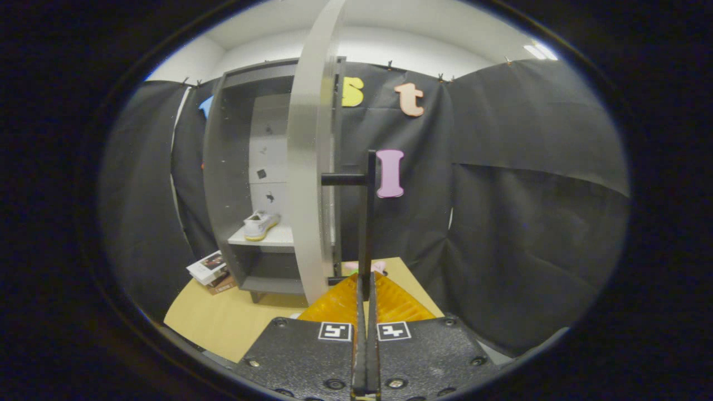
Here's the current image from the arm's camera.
Question: Say which is nearer to the lens: the spot at 238,284 or the spot at 260,143. Reply in plain English.
Answer: the spot at 238,284

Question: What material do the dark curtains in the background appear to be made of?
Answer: They appear to be made of fabric.

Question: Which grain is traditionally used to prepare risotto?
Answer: Short-grain rice, such as Arborio

Question: Which one is less deep in the scene, the spot at 250,205 or the shelf at 273,238? Reply in plain English.
Answer: I'd say the shelf at 273,238.

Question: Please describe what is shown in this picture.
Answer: A fisheye view from a gripper shows a grey cabinet with its door open and a shoe inside, standing on a light wooden surface in front of black curtains decorated with colourful letters.

Question: Next, the distance between the shoe cabinet at 223,184 and the shelf at 273,238. Reply in plain English.
Answer: 12.7 cm

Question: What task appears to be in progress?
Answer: The gripper appears to be opening or closing a cabinet door by its handle.

Question: So how far is the spot at 254,103 from the spot at 278,258? Reply in plain English.
Answer: I'd say 36.7 cm.

